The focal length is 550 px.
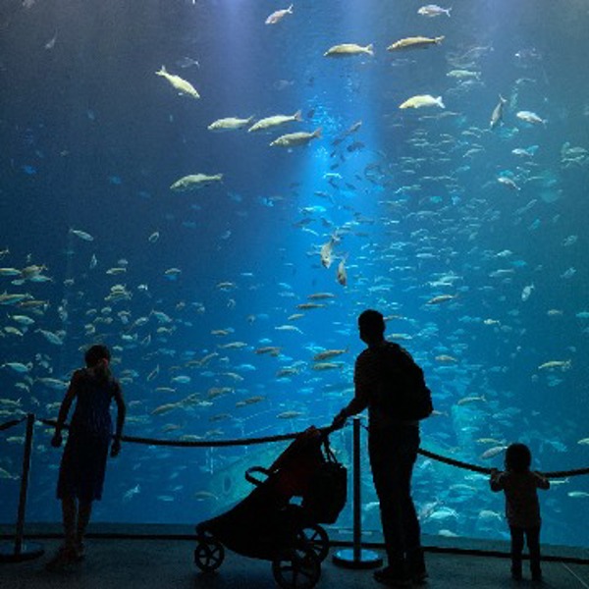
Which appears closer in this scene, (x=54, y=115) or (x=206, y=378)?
(x=54, y=115)

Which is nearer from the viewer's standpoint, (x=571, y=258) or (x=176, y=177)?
(x=176, y=177)

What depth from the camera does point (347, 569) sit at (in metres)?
4.30

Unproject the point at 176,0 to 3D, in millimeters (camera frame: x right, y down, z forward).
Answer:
(-3939, -9790, 18391)

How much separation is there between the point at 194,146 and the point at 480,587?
22.0 meters

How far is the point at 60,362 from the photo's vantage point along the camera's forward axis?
25.4m

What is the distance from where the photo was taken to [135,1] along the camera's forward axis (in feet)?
59.7

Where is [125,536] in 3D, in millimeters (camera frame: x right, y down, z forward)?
(-1637, 2339, 5340)

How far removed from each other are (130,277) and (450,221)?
15.5m

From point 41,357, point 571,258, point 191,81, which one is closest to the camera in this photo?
point 41,357

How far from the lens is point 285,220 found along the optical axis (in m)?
31.2

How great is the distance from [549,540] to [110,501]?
19.7 meters

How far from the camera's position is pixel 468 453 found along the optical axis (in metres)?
22.3

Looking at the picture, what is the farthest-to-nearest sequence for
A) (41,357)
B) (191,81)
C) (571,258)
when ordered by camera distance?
(571,258)
(191,81)
(41,357)

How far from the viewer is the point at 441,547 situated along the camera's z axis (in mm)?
4965

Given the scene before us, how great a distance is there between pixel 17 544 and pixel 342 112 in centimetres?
2292

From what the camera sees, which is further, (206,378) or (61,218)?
(206,378)

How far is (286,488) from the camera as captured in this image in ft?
12.2

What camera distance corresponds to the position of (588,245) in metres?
30.0

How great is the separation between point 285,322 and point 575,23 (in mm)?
25758

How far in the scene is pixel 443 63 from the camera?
875 inches

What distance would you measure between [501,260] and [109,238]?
21.7 meters

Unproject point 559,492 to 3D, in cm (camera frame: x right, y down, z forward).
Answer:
(1156, 864, 2412)
